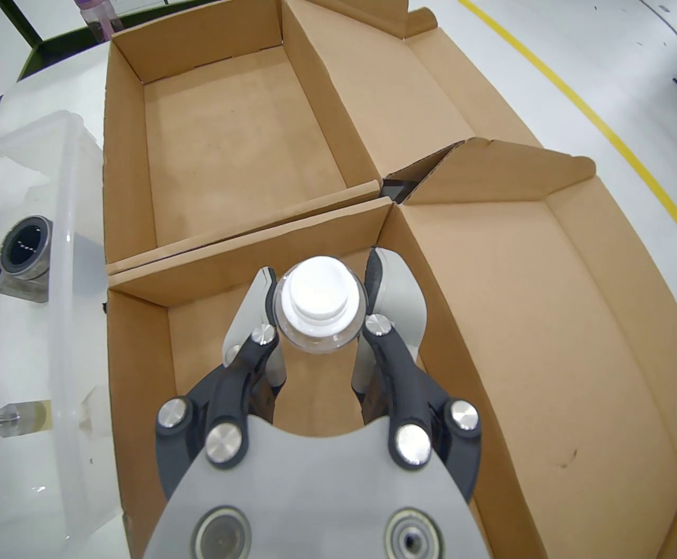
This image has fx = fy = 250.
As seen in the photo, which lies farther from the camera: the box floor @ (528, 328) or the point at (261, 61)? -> The point at (261, 61).
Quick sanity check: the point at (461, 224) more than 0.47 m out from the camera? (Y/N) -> N.
